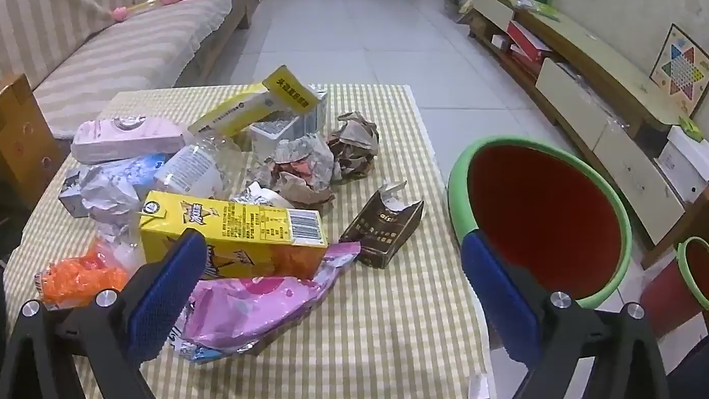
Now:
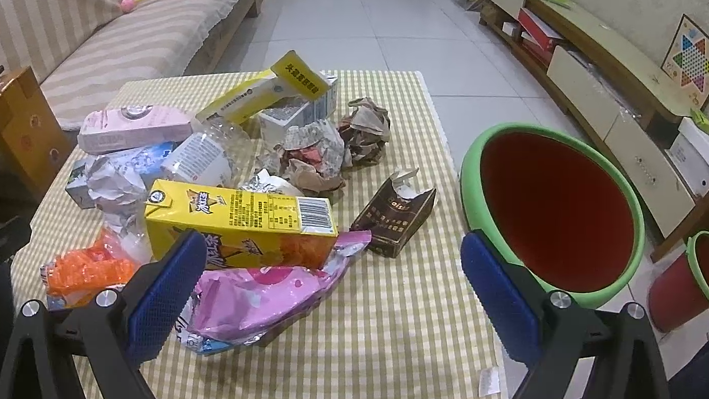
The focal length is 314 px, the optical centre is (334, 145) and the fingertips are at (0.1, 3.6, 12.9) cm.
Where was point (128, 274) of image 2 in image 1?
[123, 281]
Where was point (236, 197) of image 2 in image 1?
[229, 209]
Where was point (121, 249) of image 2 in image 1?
[114, 258]
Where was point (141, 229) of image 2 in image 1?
[134, 239]
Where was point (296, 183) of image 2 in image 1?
[286, 195]
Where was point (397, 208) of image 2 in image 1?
[385, 220]
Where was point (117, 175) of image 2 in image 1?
[111, 185]
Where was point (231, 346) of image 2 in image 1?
[223, 354]
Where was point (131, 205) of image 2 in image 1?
[124, 215]
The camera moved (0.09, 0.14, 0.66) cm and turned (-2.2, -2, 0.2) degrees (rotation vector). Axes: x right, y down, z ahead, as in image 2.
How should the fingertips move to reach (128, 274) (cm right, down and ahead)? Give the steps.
Same point in image 1: (123, 281)
Lens distortion: too large to triangulate
Depth ≈ 20.3 cm
Right of the camera ≈ -17.1 cm
Down from the camera ≈ 10.8 cm
From the fingertips = (right, down, depth) − fingertips = (-17.1, 10.8, 20.3) − (0.1, 3.6, 12.9) = (-17.2, 7.2, 7.4) cm
Is that point where the fingertips would close? no
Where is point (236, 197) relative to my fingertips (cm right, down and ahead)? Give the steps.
Same point in image 1: (229, 209)
Lens distortion: small
Corrected for the turn = (229, 209) rotated by (2.2, 2, -0.2) degrees = (242, 196)
Shift in x = 242 − 236 = 6 px, too small to triangulate
Depth ≈ 20.4 cm
Right of the camera ≈ -6.7 cm
Down from the camera ≈ 3.6 cm
From the fingertips = (right, down, depth) − fingertips = (-6.7, 3.6, 20.4) − (0.1, 3.6, 12.9) = (-6.8, 0.0, 7.5) cm
Is that point where the fingertips would close? no
